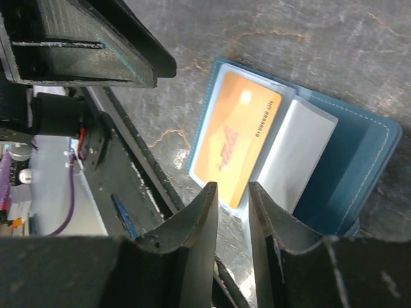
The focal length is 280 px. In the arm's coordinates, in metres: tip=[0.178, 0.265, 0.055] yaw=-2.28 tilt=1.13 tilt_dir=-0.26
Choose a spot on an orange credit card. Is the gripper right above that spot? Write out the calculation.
Orange credit card: pixel (238, 138)
Spot straight below the gripper: (282, 184)
Gap right in the picture ≈ -0.024 m
Gap up in the picture ≈ 0.031 m
Picture right, in the arm's axes = (cos(yaw), sin(yaw)) = (cos(-2.28), sin(-2.28)) = (-0.651, -0.759)
Picture up, in the arm's axes = (-sin(yaw), cos(yaw)) = (0.759, -0.651)
Move = gap right × picture right + gap up × picture up = -0.024 × (-0.651, -0.759) + 0.031 × (0.759, -0.651) = (0.039, -0.002) m
Goal = tip + move = (0.178, 0.265) + (0.039, -0.002) = (0.217, 0.263) m
Distance to move = √(0.039² + (-0.002)²) = 0.039 m
Lined up (within 0.02 m)? 0.039 ≥ 0.02, so no
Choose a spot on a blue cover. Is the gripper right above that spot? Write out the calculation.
Blue cover: pixel (356, 167)
Spot straight below the gripper: (282, 184)
Gap right in the picture ≈ 0.060 m
Gap up in the picture ≈ 0.010 m
Picture right, in the arm's axes = (cos(yaw), sin(yaw)) = (cos(-2.28), sin(-2.28)) = (-0.651, -0.759)
Picture up, in the arm's axes = (-sin(yaw), cos(yaw)) = (0.759, -0.651)
Move = gap right × picture right + gap up × picture up = 0.060 × (-0.651, -0.759) + 0.010 × (0.759, -0.651) = (-0.031, -0.052) m
Goal = tip + move = (0.178, 0.265) + (-0.031, -0.052) = (0.147, 0.213) m
Distance to move = √((-0.031)² + (-0.052)²) = 0.061 m
Lined up (within 0.02 m)? 0.061 ≥ 0.02, so no
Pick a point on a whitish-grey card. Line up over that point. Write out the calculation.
Whitish-grey card: pixel (295, 154)
Spot straight below the gripper: (282, 184)
Gap right in the picture ≈ 0.033 m
Gap up in the picture ≈ 0.017 m
Picture right, in the arm's axes = (cos(yaw), sin(yaw)) = (cos(-2.28), sin(-2.28)) = (-0.651, -0.759)
Picture up, in the arm's axes = (-sin(yaw), cos(yaw)) = (0.759, -0.651)
Move = gap right × picture right + gap up × picture up = 0.033 × (-0.651, -0.759) + 0.017 × (0.759, -0.651) = (-0.009, -0.036) m
Goal = tip + move = (0.178, 0.265) + (-0.009, -0.036) = (0.169, 0.229) m
Distance to move = √((-0.009)² + (-0.036)²) = 0.037 m
Lined up to begin with (within 0.02 m)? 0.037 ≥ 0.02, so no
